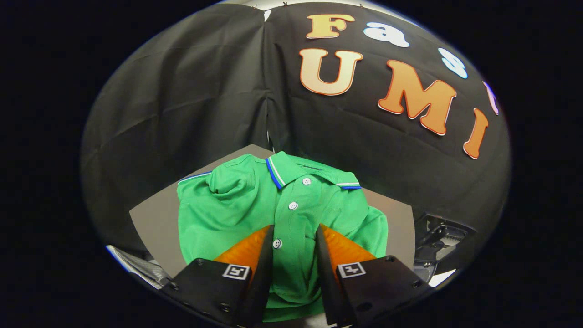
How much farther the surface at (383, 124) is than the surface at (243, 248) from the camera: 49.7cm.
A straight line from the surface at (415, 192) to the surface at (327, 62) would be 93.1cm long.
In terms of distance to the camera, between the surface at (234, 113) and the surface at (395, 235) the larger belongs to the surface at (234, 113).
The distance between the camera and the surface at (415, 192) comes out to 60.4cm.
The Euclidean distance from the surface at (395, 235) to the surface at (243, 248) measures 23.1cm.
